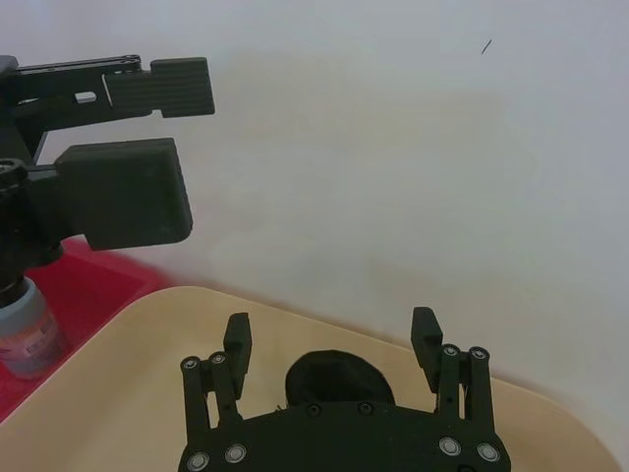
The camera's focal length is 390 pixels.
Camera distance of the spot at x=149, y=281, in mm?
Estimated at 340 mm.
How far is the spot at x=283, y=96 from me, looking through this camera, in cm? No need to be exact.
I'd say 22 cm.
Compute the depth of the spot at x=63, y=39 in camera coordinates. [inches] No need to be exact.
Depth: 10 in.
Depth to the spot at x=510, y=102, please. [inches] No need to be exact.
About 7 in.
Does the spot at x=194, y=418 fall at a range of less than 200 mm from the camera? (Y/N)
Y
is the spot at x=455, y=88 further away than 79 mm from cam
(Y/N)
Y
